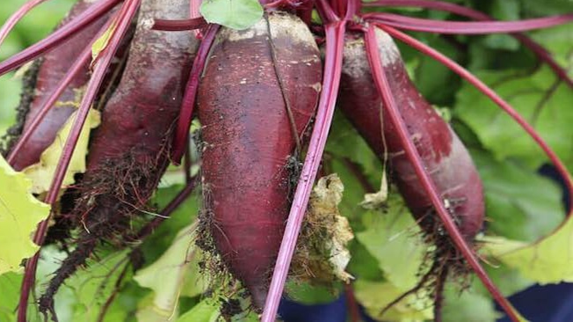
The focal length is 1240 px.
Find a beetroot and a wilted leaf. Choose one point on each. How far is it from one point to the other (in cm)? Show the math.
Beetroot: at (253, 139), depth ≈ 64.0 cm
Wilted leaf: at (323, 236), depth ≈ 66.1 cm
Offset across the image ≈ 6.4 cm
Depth offset = 66.1 - 64.0 = 2.1 cm
Straight-line distance = √(offset across the image² + depth offset²) = √(6.4² + 2.1²) = 6.7 cm
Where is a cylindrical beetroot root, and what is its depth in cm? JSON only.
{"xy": [135, 123], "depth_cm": 67.4}
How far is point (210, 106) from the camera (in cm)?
64.9
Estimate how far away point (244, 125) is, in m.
0.641
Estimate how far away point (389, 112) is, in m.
0.673
